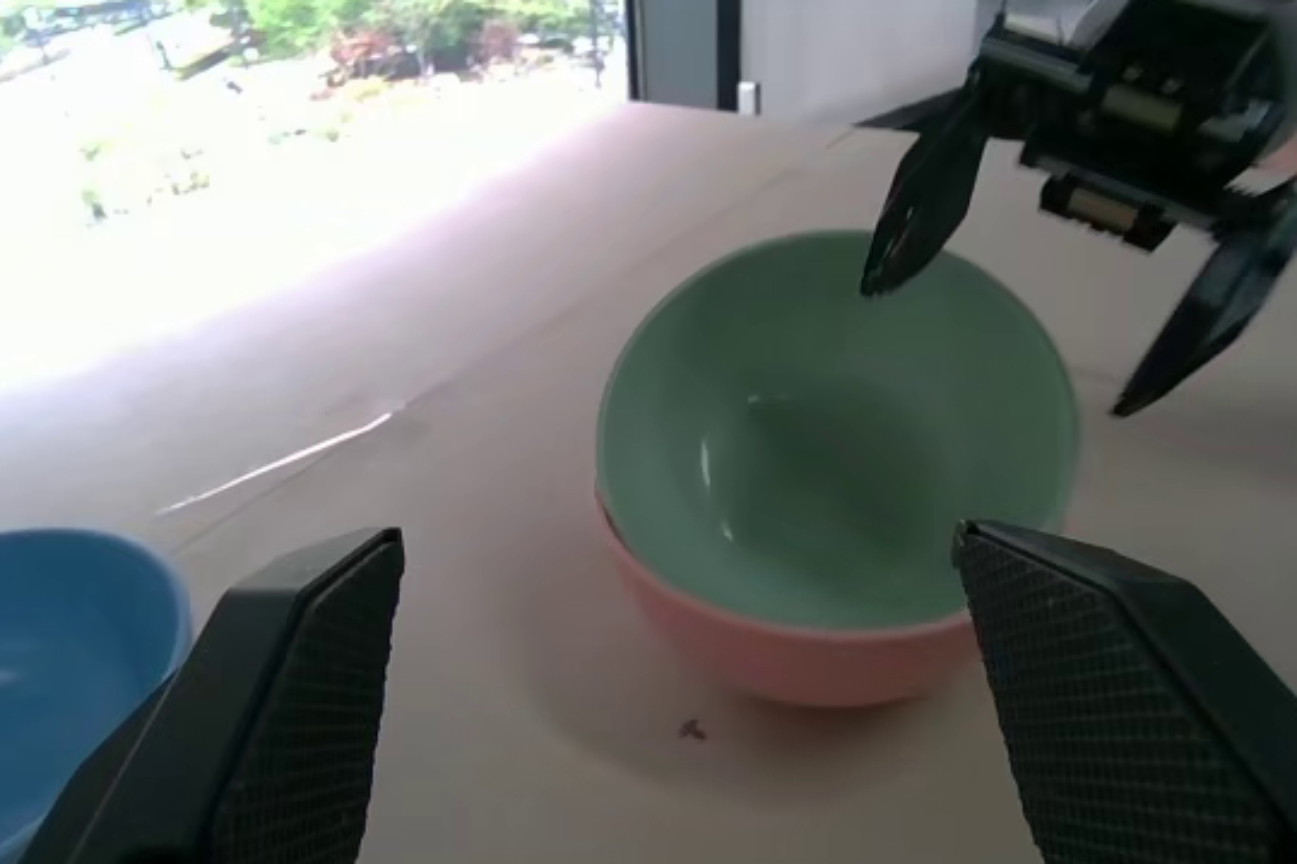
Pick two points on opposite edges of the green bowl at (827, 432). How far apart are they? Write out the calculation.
True span ~ 12.8 cm
Edges: (600, 432), (1076, 432)
Apparent span = 1076 - 600 = 476 px
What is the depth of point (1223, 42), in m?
0.223
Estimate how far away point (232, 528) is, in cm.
38.2
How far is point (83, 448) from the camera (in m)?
0.451
